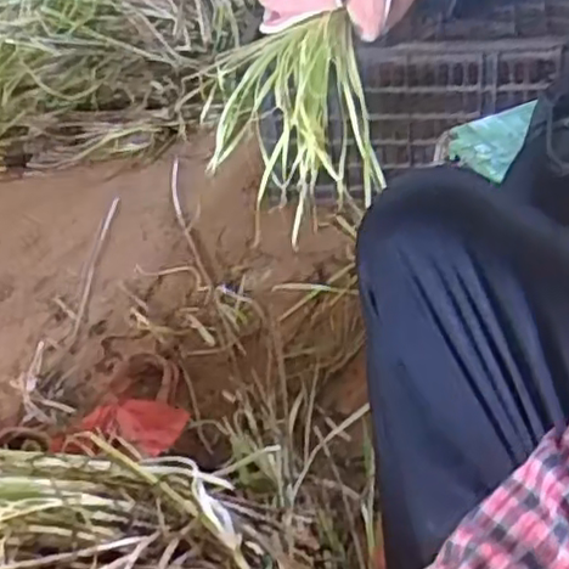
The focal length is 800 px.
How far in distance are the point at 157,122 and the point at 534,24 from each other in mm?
676

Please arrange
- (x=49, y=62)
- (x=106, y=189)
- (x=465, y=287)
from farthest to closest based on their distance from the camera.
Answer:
(x=49, y=62) > (x=106, y=189) > (x=465, y=287)

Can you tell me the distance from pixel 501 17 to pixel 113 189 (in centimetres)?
67.1

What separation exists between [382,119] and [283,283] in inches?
10.65

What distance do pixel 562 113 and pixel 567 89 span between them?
0.94 inches

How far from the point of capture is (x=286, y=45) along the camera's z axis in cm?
109.3

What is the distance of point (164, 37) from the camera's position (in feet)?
5.046

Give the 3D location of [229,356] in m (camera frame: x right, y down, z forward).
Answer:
(-0.073, 0.094, 1.055)

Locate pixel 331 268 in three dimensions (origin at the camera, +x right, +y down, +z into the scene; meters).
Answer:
(0.066, -0.024, 1.129)

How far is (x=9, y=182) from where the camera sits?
1.408 metres

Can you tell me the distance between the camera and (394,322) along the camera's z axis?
0.540 m

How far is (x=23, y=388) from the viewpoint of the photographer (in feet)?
3.330

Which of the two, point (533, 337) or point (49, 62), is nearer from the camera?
point (533, 337)

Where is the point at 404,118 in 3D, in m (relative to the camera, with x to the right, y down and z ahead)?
(0.169, -0.234, 1.116)

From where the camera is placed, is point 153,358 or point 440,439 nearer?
point 440,439

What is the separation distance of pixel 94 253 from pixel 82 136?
0.334 meters

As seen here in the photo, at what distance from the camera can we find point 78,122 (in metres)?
1.489

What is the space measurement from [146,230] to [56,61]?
1.701 feet

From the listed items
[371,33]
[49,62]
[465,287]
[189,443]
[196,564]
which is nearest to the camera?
[465,287]

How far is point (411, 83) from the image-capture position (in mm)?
1082

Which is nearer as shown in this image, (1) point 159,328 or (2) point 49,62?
(1) point 159,328

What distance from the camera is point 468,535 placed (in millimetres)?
385

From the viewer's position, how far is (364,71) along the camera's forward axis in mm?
1080
